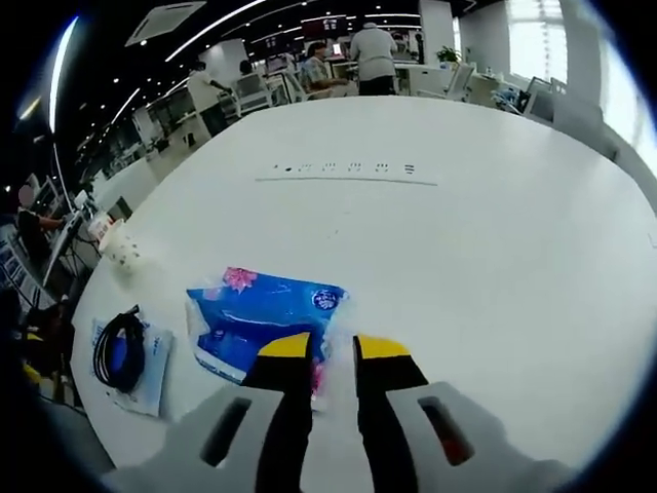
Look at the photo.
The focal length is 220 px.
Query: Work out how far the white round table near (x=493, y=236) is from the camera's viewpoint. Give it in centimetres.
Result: 19.0 cm, roughly.
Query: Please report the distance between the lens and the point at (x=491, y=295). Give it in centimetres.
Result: Close to 15.1 cm.
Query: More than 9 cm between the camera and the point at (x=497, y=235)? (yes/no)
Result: yes
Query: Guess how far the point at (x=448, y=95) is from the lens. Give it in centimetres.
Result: 129.0 cm, roughly.
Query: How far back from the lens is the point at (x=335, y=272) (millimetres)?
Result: That's 200 mm.
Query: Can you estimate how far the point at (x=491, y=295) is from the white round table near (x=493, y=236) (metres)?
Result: Roughly 0.075 m.
